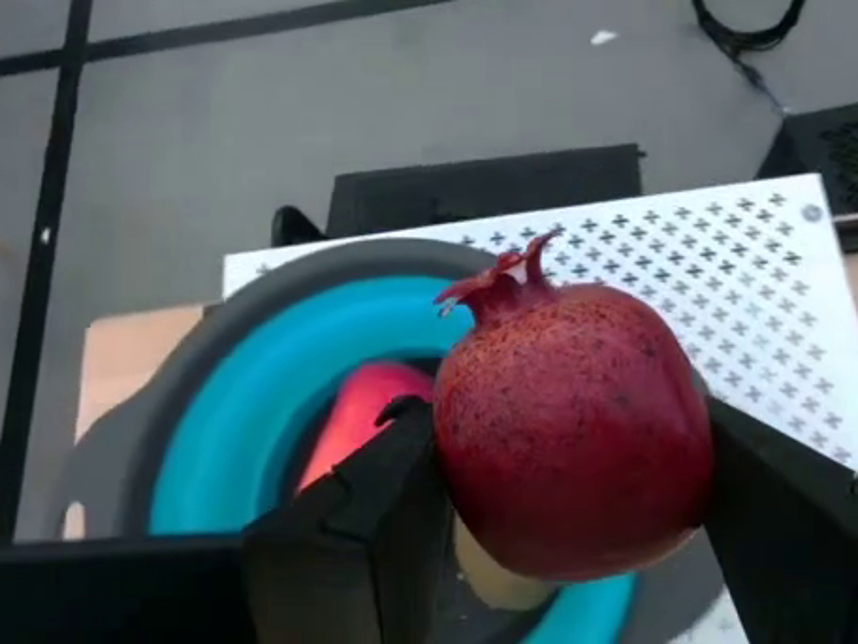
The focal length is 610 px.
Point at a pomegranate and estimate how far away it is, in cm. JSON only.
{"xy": [569, 402], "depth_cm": 8.1}
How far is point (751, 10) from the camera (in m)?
1.493
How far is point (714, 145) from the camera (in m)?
1.412
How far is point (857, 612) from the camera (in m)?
0.060
